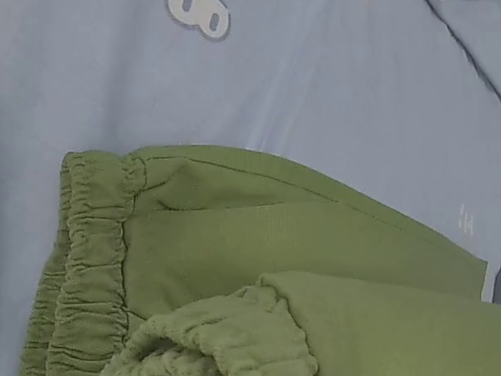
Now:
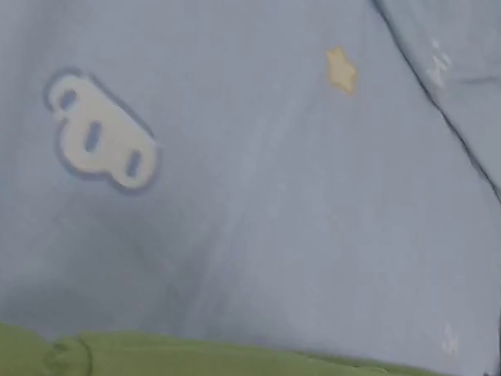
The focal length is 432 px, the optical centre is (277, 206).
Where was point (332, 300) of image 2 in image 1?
[359, 151]
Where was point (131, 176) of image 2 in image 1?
[213, 30]
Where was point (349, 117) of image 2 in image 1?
[364, 15]
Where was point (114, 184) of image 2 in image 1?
[203, 33]
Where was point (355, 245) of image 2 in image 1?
[375, 113]
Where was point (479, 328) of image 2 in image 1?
[494, 222]
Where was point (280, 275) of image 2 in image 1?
[318, 120]
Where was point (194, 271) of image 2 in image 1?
[258, 101]
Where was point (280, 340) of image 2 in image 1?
[321, 169]
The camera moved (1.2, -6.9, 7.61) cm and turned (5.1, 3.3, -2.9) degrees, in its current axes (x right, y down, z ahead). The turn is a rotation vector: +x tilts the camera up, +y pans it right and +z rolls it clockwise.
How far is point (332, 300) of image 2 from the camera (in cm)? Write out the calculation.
Same point in image 1: (359, 151)
Lens distortion: small
Without the rotation = (359, 151) rotated by (-5.1, -3.3, 2.9) degrees = (335, 194)
Shift in y = 194 - 300 = -106 px
Pixels from centre = 194 - 206 = -12 px
Depth = (focal length · move down - pixels from centre · move ahead) / shift = (432 · (-6.9) - (-12) · 7.61) / (-106) = (-2980.8 - (-91.32)) / (-106) = -2889.48 / (-106) = 27.3 cm
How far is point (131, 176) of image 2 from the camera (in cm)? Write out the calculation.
Same point in image 1: (213, 30)
Lens distortion: too large to triangulate
Depth by eye ≈ 16.4 cm
